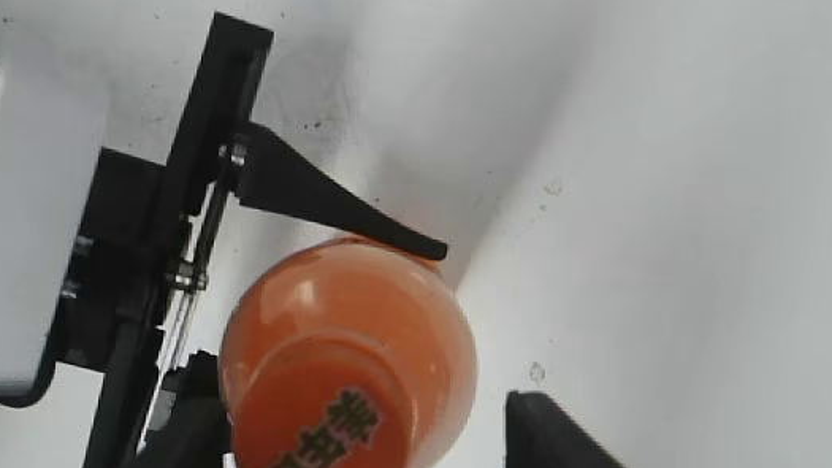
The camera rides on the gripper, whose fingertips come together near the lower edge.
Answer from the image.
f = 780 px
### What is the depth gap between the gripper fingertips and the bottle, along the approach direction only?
Approximately 10 mm

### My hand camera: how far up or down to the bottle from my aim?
11 mm up

